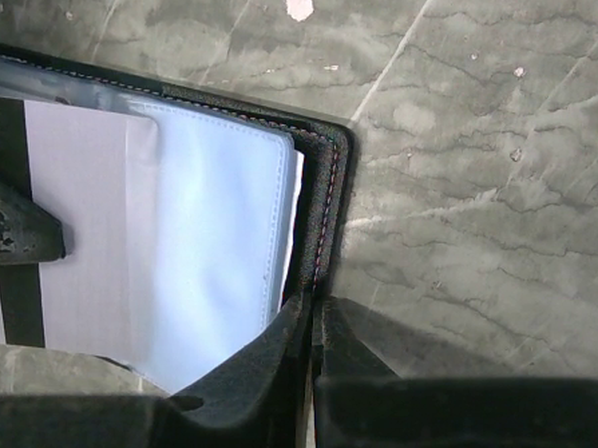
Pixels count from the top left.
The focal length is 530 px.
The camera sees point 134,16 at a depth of 153 mm.
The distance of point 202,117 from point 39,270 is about 76 mm.
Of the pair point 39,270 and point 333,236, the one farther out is point 39,270.
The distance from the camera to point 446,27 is 118 mm.
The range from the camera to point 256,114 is 143 mm.
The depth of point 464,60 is 118 mm.
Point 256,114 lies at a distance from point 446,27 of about 53 mm.
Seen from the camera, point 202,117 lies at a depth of 143 mm.
